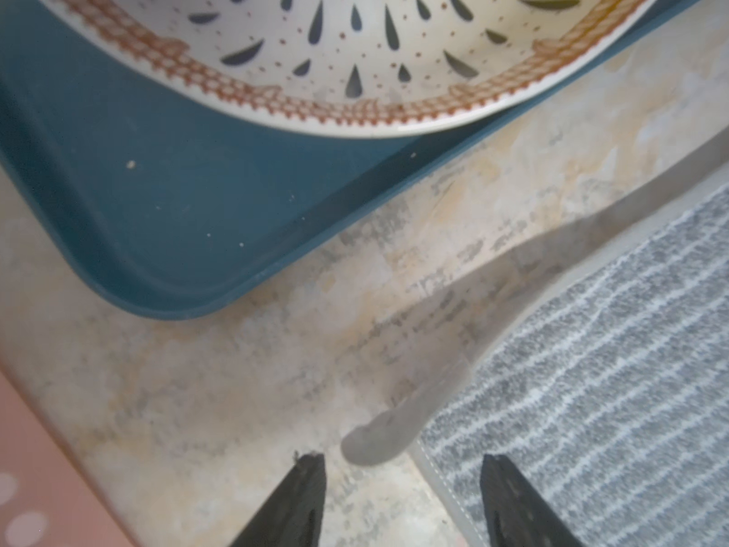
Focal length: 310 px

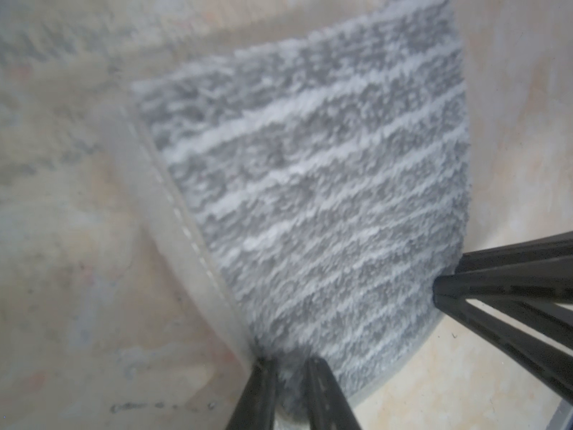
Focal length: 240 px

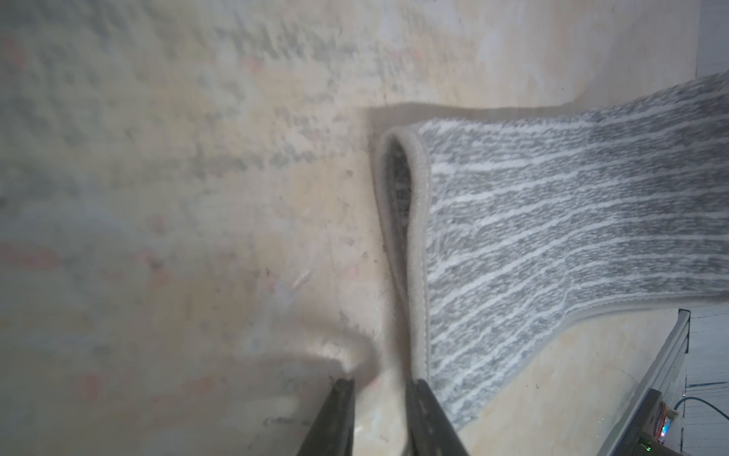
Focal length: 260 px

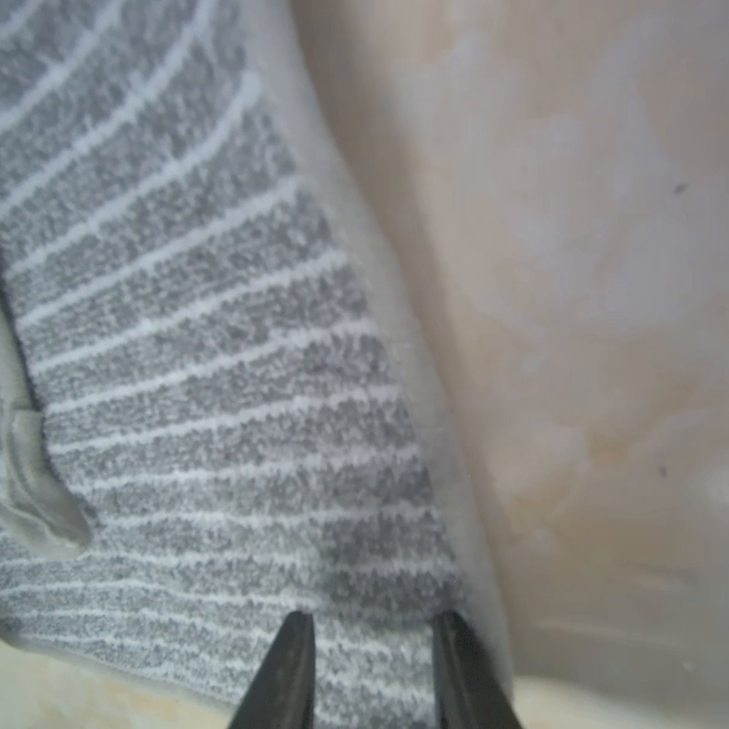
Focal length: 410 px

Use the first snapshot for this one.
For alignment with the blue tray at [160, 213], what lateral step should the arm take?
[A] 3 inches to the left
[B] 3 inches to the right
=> [A] 3 inches to the left
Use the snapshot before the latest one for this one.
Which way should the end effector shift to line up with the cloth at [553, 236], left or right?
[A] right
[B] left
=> [A] right
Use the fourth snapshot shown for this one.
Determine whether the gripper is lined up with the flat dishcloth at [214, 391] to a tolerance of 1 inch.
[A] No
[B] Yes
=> [A] No
